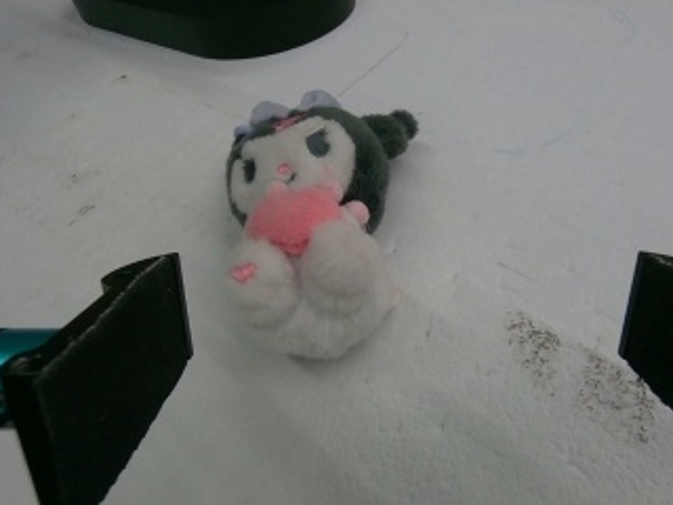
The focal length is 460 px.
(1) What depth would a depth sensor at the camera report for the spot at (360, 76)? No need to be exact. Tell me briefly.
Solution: 0.29 metres, roughly.
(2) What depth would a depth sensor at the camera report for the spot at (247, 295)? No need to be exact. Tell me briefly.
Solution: 0.13 metres, roughly.
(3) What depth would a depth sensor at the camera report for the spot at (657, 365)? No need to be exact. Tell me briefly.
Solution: 0.08 metres, roughly.
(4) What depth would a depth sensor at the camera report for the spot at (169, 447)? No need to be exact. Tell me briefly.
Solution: 0.15 metres, roughly.
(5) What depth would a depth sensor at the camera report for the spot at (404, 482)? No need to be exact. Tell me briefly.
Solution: 0.14 metres, roughly.
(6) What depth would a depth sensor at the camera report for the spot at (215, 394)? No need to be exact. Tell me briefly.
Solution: 0.16 metres, roughly.
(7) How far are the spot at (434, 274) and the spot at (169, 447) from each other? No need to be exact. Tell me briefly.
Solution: Approximately 0.11 metres.
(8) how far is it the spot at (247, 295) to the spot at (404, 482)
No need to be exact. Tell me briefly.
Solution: Roughly 0.07 metres in a straight line.
